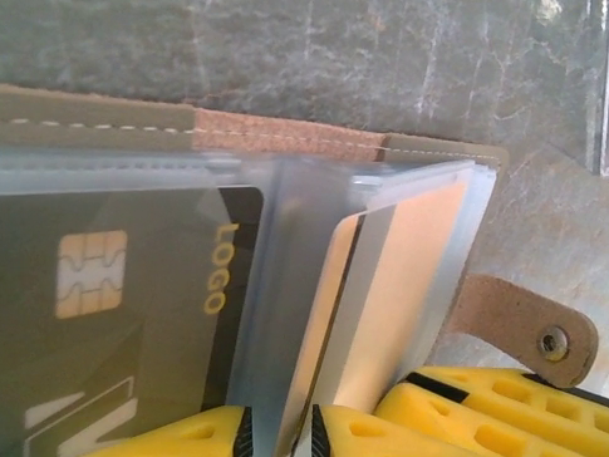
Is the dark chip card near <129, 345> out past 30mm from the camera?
yes
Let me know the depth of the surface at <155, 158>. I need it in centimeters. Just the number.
6.5
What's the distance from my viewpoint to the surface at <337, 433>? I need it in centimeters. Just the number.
7.7
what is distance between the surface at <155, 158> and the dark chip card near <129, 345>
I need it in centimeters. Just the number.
2.6
